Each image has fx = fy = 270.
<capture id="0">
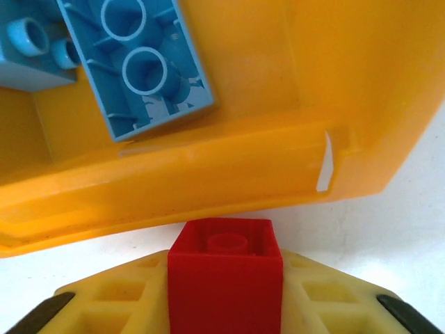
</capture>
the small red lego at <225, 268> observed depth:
0.071 m
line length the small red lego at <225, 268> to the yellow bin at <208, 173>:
0.026 m
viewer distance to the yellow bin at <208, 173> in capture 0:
0.062 m
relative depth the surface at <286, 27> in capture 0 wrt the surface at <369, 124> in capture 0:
0.039 m
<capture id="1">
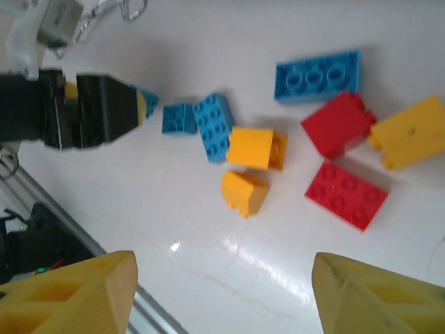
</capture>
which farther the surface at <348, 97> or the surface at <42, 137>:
The surface at <42, 137>
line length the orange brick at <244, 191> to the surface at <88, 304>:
0.170 m
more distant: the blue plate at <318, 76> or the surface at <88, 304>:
The blue plate at <318, 76>
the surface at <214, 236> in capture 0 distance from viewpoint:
0.083 m
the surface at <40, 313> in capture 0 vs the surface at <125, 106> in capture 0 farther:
The surface at <125, 106> in capture 0
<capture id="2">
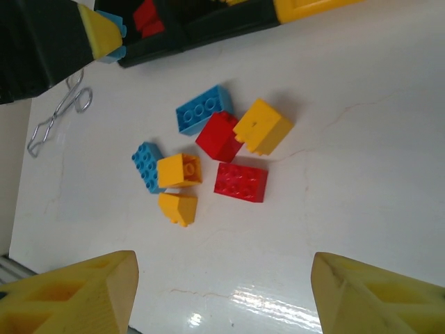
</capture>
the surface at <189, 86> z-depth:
0.345 m
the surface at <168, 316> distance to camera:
0.318 m
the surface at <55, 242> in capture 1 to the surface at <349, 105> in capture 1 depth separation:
0.220 m
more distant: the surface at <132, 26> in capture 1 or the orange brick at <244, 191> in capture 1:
The surface at <132, 26> in capture 1
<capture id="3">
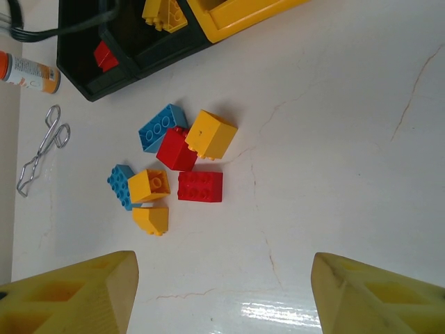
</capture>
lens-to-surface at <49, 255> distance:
0.525 m
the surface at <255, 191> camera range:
0.271 m
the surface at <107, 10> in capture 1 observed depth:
0.419 m
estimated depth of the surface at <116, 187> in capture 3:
0.372 m
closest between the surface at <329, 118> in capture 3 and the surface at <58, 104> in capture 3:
The surface at <329, 118> in capture 3
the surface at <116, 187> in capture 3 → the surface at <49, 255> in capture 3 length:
0.282 m
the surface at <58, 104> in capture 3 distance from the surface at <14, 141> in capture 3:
0.275 m
